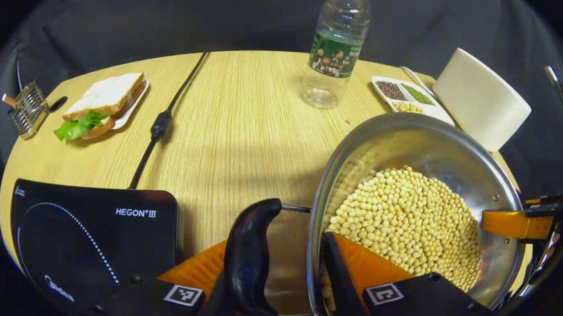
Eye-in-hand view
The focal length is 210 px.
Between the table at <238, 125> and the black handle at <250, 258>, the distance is 0.171 m.
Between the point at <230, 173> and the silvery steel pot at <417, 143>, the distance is 0.187 m.
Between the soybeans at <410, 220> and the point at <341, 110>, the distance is 0.191 m.
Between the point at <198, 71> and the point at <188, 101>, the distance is 0.106 m.
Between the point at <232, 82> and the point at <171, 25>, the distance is 0.270 m.
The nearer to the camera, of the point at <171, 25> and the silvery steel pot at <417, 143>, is the silvery steel pot at <417, 143>.
